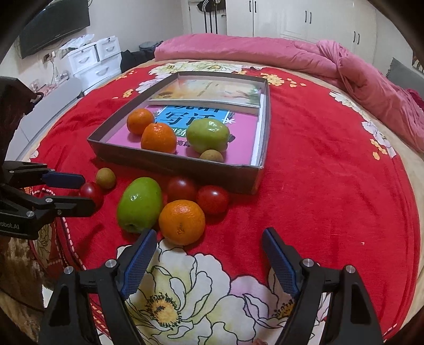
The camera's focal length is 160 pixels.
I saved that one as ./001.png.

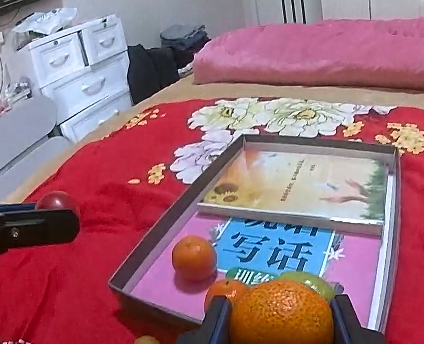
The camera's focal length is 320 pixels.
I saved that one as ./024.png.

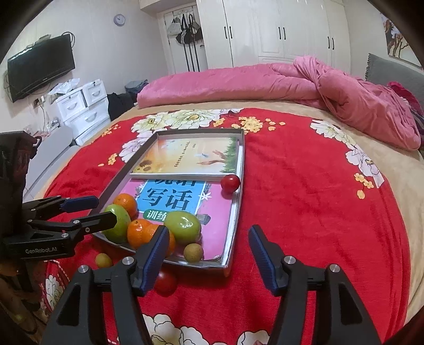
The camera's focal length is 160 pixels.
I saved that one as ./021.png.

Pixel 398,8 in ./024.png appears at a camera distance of 2009 mm.
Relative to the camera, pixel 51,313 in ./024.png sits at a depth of 291 mm.
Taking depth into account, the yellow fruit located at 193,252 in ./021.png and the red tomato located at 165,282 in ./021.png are 48 mm apart.
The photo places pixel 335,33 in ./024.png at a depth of 815 mm.
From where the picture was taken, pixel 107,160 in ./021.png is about 365 mm away.
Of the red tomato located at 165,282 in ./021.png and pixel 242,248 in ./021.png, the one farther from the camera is pixel 242,248 in ./021.png.
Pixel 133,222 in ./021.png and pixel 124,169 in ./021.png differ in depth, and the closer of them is pixel 133,222 in ./021.png.
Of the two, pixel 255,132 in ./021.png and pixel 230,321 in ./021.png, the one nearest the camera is pixel 230,321 in ./021.png.
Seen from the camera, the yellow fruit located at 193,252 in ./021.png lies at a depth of 164 mm.
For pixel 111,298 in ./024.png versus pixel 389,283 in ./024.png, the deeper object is pixel 111,298 in ./024.png.
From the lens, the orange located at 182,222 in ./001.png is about 121 mm away.
